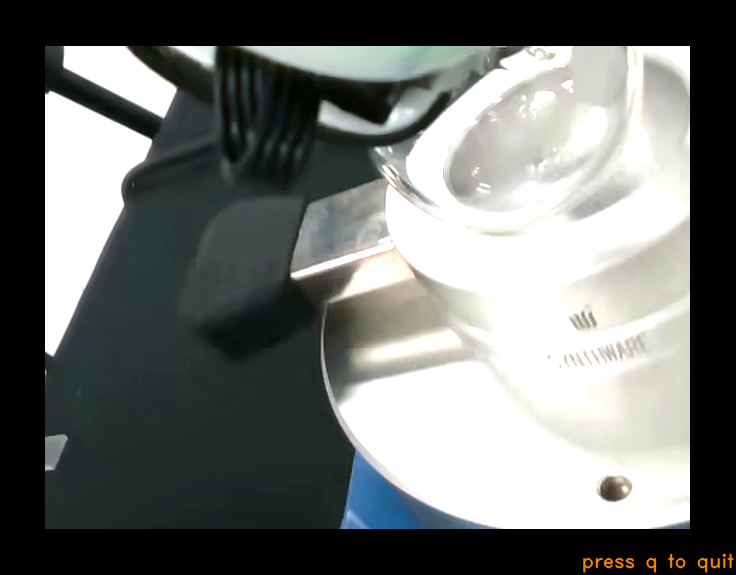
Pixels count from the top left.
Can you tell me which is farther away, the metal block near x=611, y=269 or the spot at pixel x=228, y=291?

spot at pixel x=228, y=291

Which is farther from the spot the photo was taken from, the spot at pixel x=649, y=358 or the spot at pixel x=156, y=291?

spot at pixel x=156, y=291

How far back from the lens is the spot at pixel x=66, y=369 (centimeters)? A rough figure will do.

45

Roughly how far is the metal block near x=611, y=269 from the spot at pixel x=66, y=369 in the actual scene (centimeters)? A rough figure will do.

36

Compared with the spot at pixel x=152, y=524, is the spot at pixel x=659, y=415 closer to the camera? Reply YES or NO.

YES

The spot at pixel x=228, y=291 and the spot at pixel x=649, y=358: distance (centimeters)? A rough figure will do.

10

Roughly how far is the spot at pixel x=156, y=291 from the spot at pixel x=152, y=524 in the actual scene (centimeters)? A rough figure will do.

14

